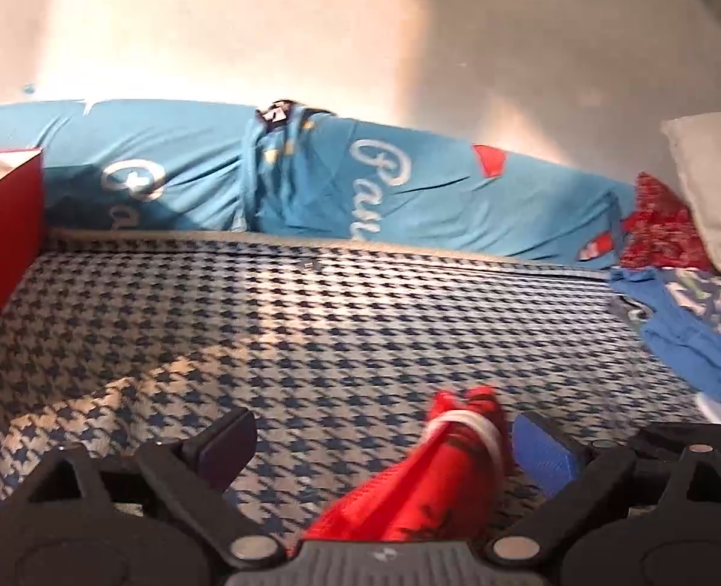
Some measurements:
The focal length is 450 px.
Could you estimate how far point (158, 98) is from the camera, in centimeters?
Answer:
49.0
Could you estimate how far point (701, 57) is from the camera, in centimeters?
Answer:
71.0
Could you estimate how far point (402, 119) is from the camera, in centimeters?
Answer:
61.3
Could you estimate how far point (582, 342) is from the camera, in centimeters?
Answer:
48.3
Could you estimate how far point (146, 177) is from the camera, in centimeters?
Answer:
46.7
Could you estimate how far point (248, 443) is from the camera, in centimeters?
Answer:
13.1
